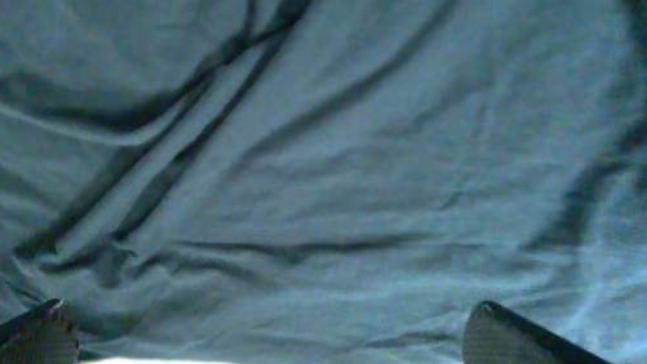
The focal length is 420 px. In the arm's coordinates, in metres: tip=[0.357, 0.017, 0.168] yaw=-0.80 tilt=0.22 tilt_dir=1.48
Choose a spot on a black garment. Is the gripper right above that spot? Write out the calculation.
Black garment: at (275, 143)
Spot straight below the gripper: (311, 149)
Offset right in the image ~ -0.023 m
Offset up in the image ~ 0.002 m
Image right, in the arm's axes = (cos(yaw), sin(yaw)) = (cos(-0.80), sin(-0.80)) = (0.697, -0.717)
Image up, in the arm's axes = (-sin(yaw), cos(yaw)) = (0.717, 0.697)
Move = offset right * image right + offset up * image up = -0.023 * (0.697, -0.717) + 0.002 * (0.717, 0.697) = (-0.015, 0.018) m
Target = tip + move = (0.357, 0.017) + (-0.015, 0.018) = (0.342, 0.035) m
Distance to move = sqrt((-0.015)**2 + 0.018**2) = 0.023 m
Lined up (within 0.02 m)? 0.023 >= 0.02, so no
